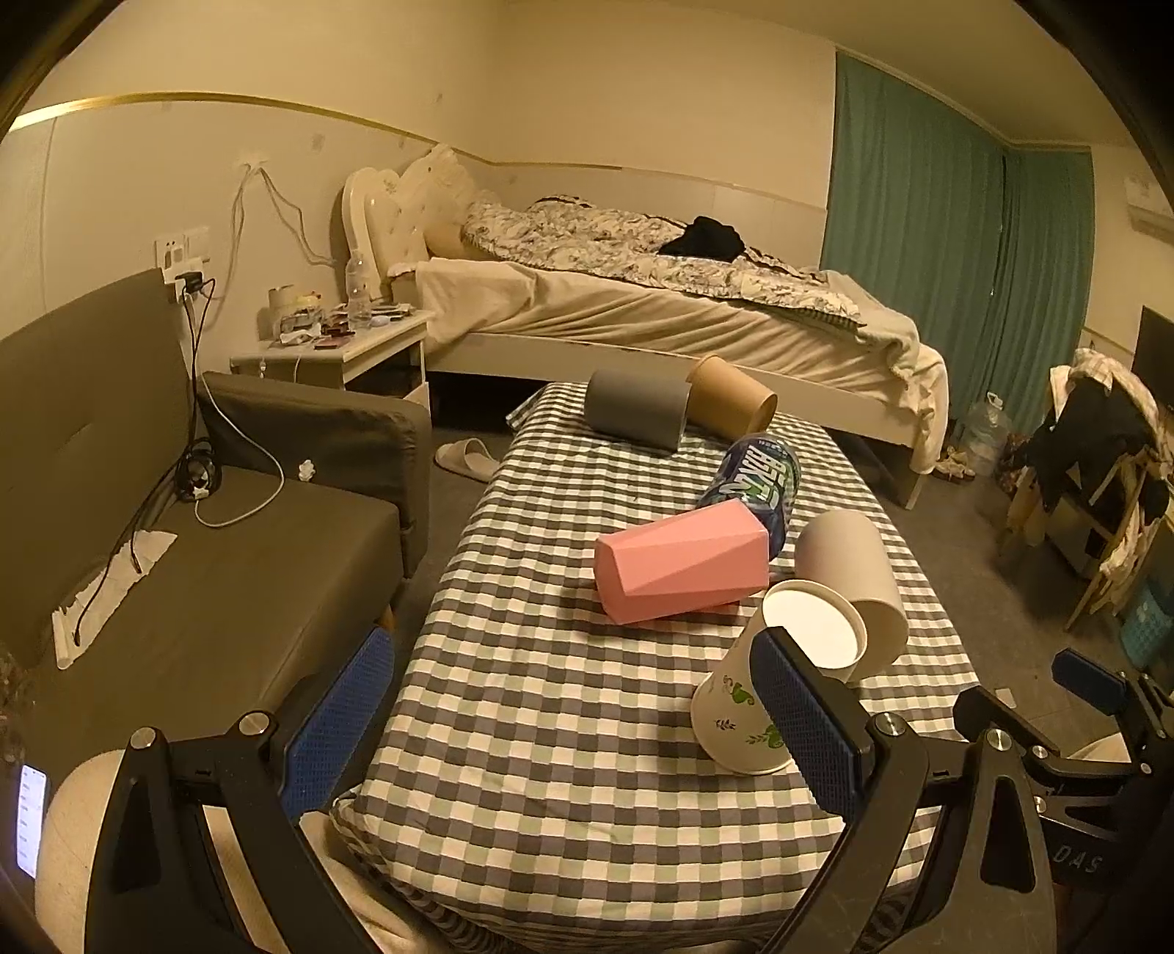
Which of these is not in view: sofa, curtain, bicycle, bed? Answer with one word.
Bicycle
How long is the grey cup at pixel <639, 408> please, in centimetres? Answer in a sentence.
The longest side of the grey cup at pixel <639, 408> is approximately 10.1 centimeters.
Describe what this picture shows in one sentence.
A gripper reaches toward several cup-like containers on a table with a checked cloth, in a bedroom with a sofa, a bed and green curtains.
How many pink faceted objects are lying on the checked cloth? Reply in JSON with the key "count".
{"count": 1}
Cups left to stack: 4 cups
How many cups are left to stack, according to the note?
There are 4 cups left to stack.
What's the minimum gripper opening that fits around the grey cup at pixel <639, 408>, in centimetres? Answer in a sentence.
The grey cup at pixel <639, 408> has a width of 6.8 centimeters.
